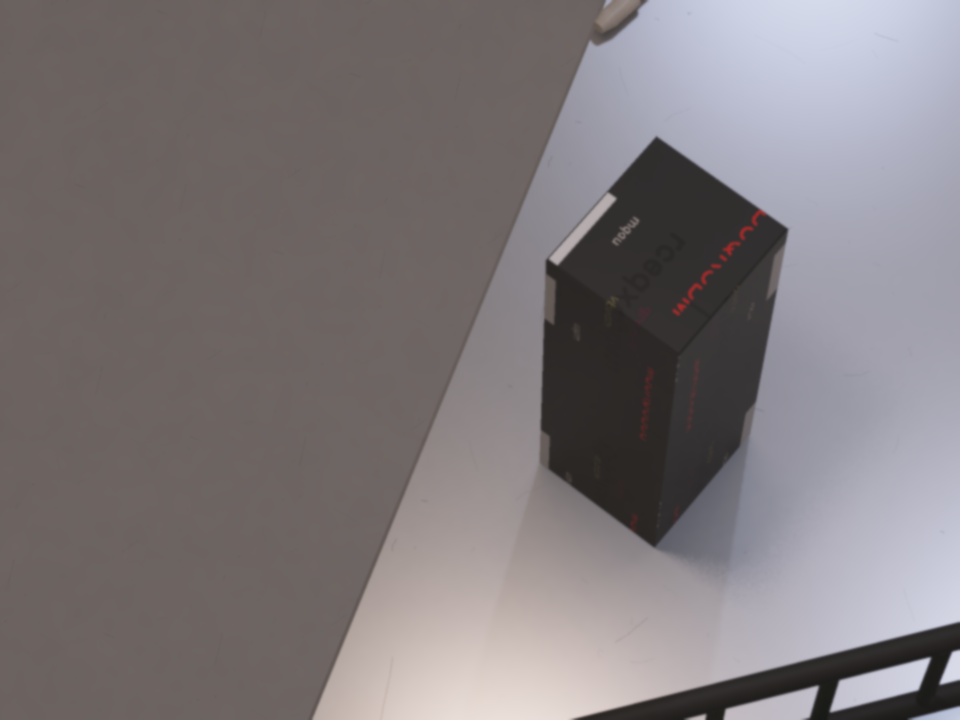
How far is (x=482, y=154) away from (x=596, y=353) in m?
1.129

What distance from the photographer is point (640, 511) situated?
1.334 m

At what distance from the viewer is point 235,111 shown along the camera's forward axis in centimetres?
236.3

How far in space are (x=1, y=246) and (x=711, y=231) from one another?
3.958 ft

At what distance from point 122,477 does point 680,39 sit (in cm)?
88.5

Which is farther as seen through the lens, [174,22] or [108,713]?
[174,22]

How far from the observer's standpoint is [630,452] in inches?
50.70

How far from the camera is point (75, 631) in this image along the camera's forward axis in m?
2.195

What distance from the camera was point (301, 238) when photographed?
2319mm

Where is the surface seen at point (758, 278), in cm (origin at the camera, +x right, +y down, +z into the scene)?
(10.6, -3.1, 120.5)

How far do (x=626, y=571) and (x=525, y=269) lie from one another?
15.0cm

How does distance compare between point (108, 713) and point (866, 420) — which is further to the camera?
point (108, 713)

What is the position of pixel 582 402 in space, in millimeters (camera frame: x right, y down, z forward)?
(42, 17, 1281)

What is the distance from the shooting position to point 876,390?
1388 millimetres

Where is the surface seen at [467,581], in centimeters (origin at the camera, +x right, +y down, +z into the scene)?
(-0.5, 9.5, 135.3)

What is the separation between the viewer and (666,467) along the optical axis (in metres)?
1.277

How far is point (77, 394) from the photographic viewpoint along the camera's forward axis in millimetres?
2269

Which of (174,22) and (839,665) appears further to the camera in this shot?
(174,22)

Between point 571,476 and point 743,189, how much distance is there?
166mm

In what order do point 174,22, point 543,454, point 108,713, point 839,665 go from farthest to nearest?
1. point 174,22
2. point 108,713
3. point 543,454
4. point 839,665

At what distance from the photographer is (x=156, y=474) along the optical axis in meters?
2.243

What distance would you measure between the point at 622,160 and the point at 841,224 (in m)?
0.103

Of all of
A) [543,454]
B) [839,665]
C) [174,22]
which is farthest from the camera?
[174,22]
